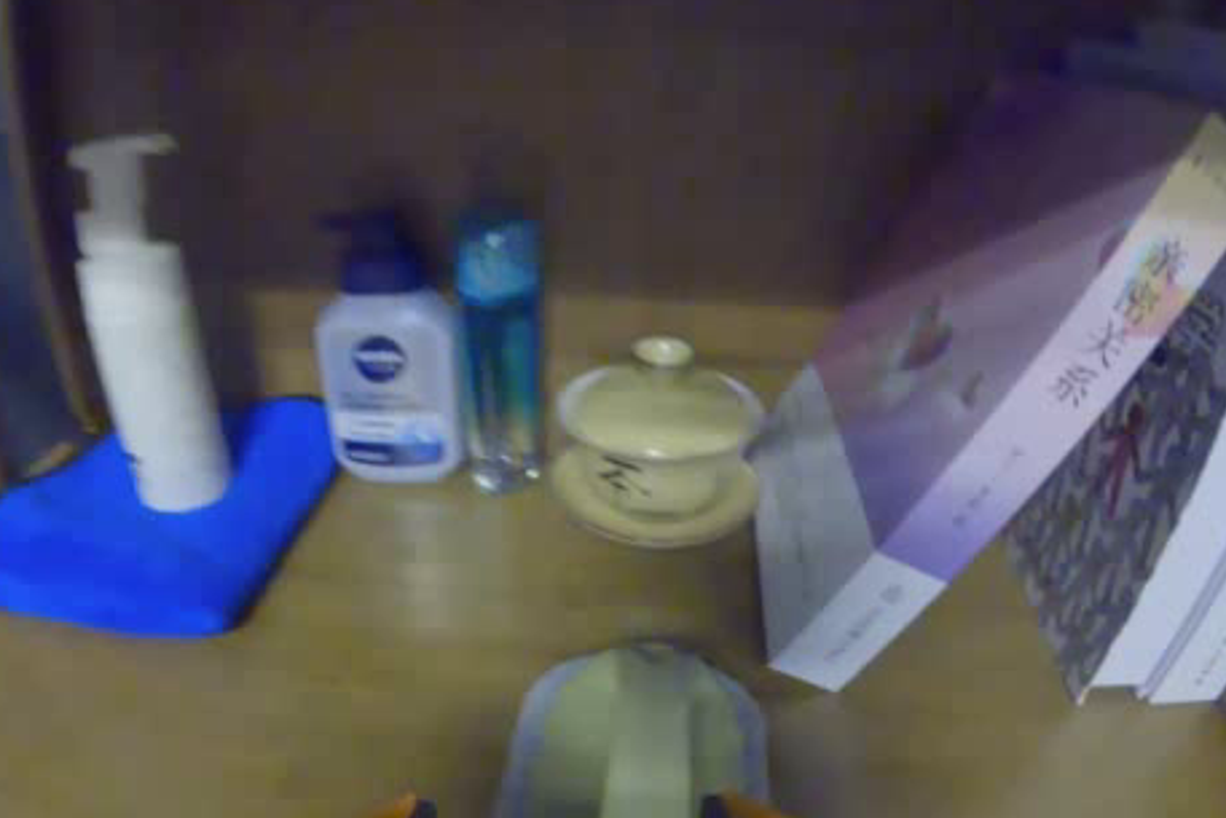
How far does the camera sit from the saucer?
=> Around 34.7 centimetres
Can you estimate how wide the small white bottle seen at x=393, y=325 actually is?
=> Around 6.2 centimetres
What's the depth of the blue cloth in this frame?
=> Around 30.6 centimetres
